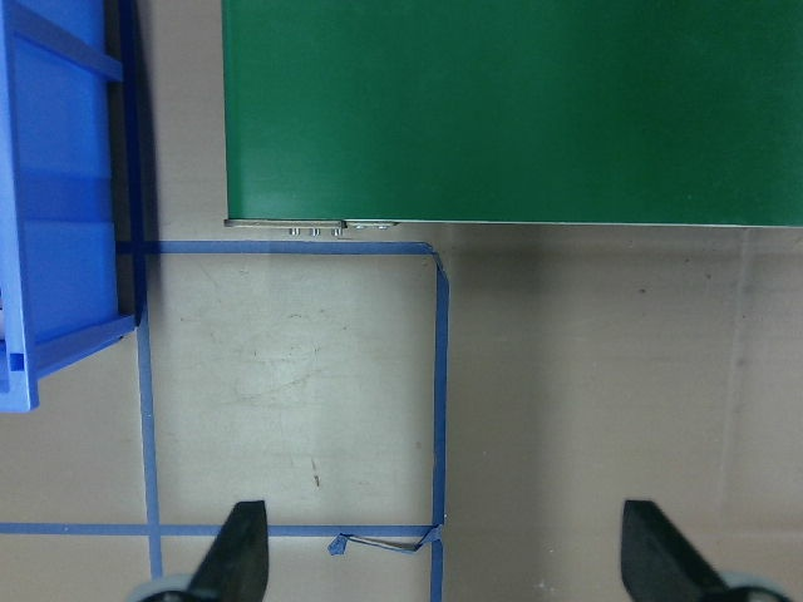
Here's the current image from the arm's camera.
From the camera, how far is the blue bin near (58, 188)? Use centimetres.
37cm
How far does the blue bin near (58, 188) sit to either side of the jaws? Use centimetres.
Left: 24cm
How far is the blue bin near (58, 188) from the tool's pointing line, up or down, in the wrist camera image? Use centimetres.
Up: 11cm
